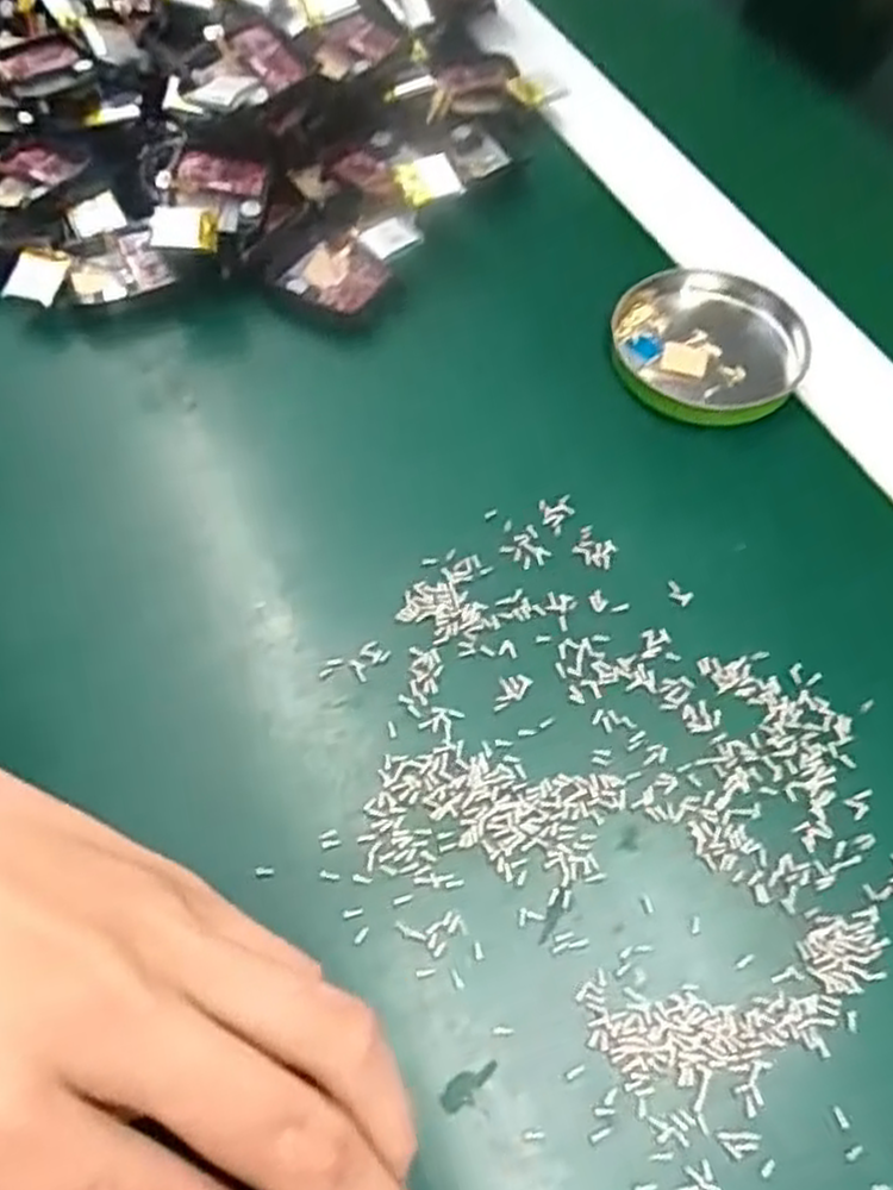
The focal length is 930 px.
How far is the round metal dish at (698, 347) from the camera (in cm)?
32.6
